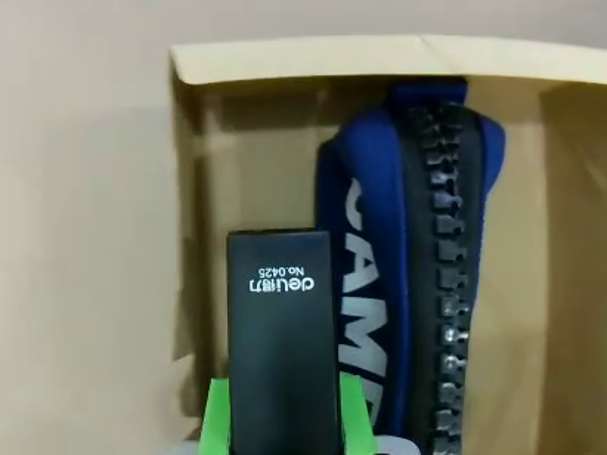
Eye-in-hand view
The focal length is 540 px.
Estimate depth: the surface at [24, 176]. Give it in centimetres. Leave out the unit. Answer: 24.6
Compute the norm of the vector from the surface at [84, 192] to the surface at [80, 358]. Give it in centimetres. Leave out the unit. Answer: 8.4
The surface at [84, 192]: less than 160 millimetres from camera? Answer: Nope
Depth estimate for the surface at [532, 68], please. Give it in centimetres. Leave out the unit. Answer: 17.7
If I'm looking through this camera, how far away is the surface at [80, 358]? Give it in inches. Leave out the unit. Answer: 9.8
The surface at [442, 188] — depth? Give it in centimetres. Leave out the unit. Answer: 16.3
